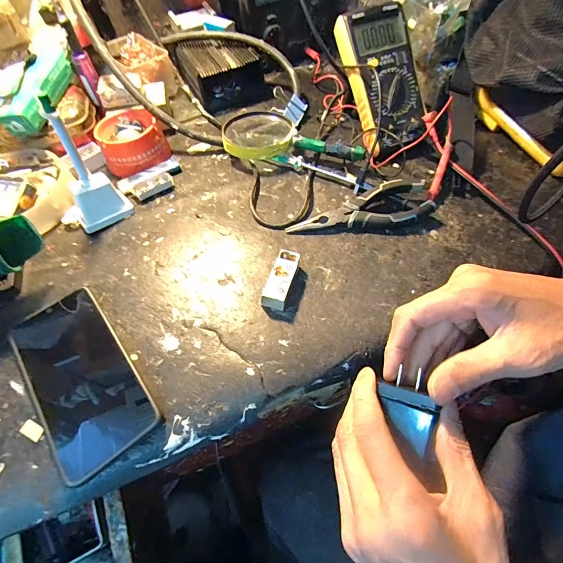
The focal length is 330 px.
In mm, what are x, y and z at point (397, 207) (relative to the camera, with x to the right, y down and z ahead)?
(137, -87, 386)

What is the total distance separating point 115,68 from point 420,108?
38.8 cm

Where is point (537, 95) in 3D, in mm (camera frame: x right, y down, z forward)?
(270, -196, 345)

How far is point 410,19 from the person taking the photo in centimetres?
44.4

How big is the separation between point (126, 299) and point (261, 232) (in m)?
0.156

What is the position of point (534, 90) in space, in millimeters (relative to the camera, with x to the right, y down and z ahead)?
(267, -202, 346)

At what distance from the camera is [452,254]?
1.123 feet

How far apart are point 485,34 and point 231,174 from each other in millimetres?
356

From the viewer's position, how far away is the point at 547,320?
0.672 ft

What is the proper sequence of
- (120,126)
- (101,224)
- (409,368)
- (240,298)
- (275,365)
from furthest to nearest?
(120,126), (101,224), (240,298), (275,365), (409,368)

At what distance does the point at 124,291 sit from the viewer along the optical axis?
330mm

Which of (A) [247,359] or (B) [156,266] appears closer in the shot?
(A) [247,359]

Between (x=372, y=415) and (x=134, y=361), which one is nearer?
(x=372, y=415)

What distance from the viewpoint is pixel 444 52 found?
44.2cm

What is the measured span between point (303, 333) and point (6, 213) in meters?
0.343

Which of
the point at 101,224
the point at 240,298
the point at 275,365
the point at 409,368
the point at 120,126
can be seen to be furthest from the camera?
the point at 120,126

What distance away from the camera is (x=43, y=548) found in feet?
1.002

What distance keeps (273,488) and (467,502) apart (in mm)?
247

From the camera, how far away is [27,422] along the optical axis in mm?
268

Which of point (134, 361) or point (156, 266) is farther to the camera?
point (156, 266)

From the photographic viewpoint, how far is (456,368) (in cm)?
21.1

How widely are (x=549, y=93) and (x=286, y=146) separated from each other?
0.285 metres

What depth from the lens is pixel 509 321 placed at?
0.697 feet
